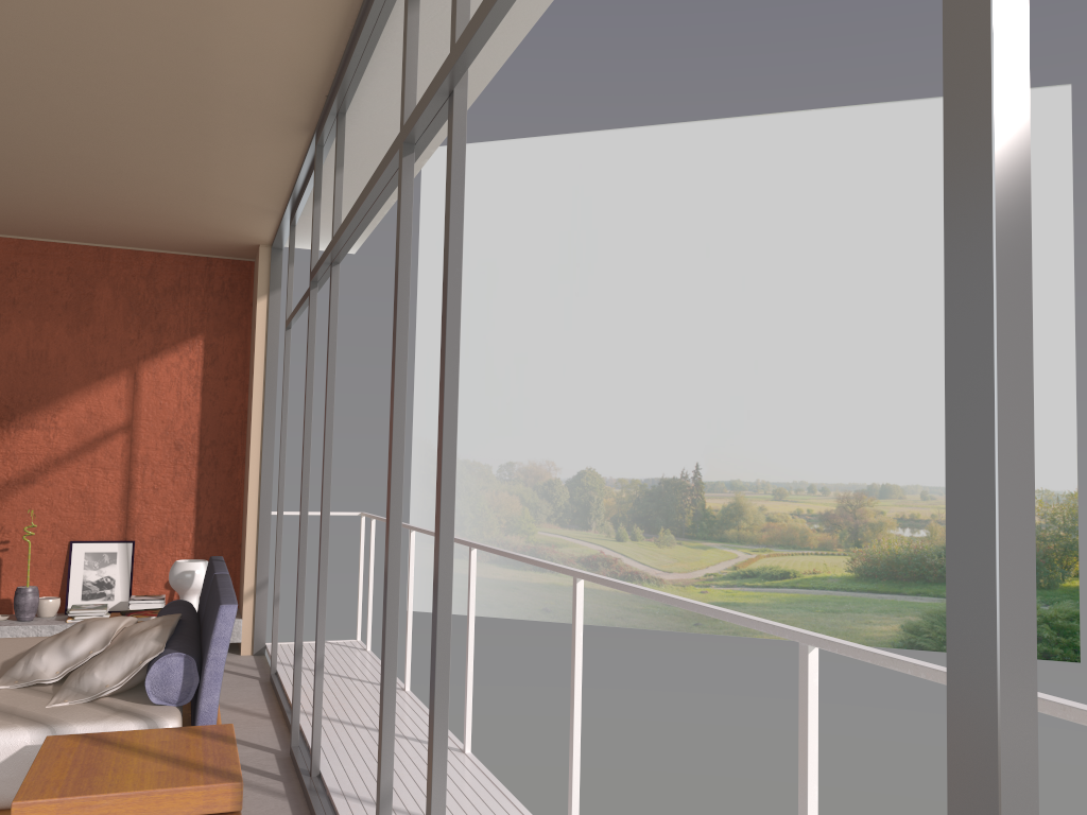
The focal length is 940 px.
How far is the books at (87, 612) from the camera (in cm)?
697.8
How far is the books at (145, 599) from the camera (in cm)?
710.8
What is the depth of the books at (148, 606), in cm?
710.0
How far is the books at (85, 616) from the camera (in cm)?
698.9
